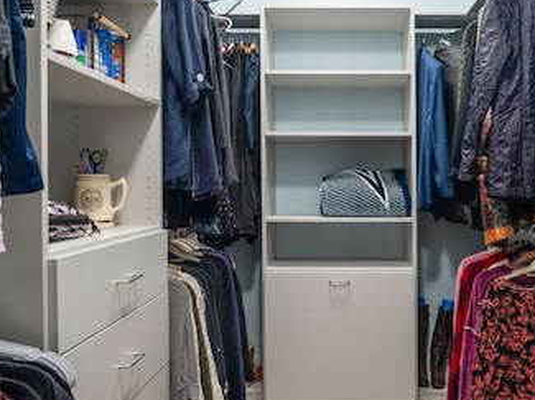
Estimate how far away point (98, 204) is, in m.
1.453
